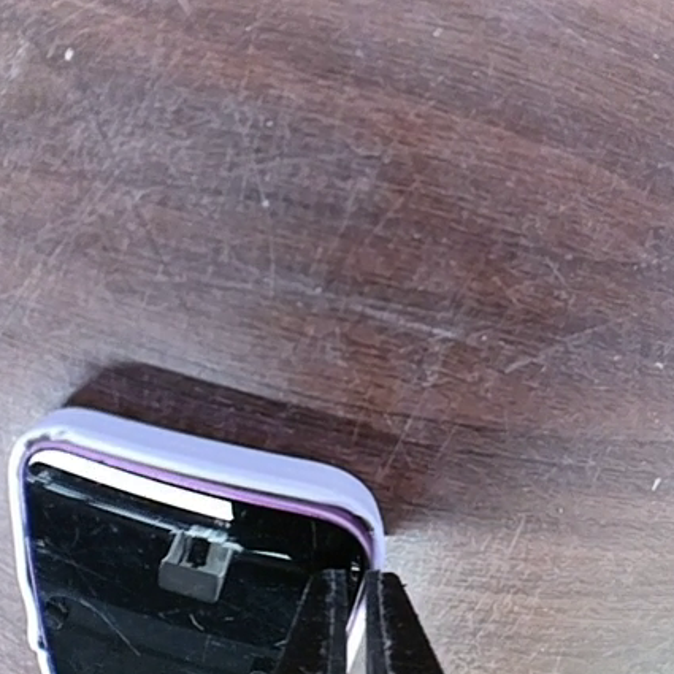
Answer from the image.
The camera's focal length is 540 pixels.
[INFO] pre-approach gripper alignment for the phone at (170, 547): 0.036 m to the left, 0.011 m up
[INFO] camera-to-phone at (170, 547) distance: 0.088 m
